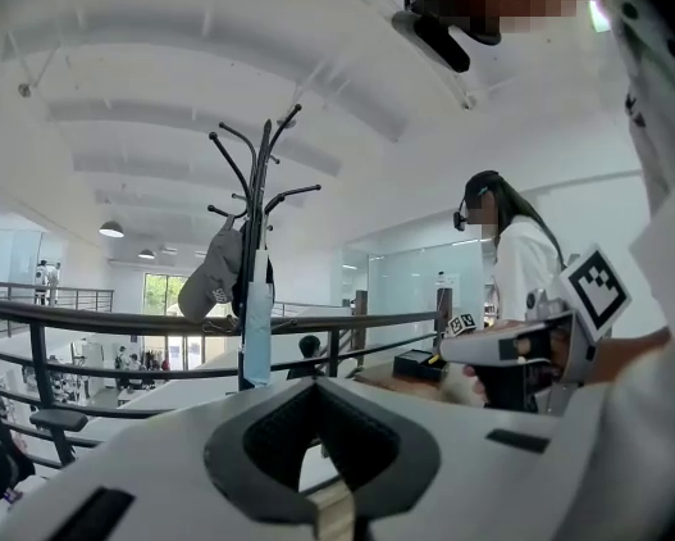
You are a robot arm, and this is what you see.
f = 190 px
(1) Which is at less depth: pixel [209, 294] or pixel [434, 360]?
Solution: pixel [209, 294]
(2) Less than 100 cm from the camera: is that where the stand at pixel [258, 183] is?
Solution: yes
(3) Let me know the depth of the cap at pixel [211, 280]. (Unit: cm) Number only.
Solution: 42.8
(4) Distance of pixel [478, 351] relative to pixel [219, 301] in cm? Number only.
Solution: 52.4
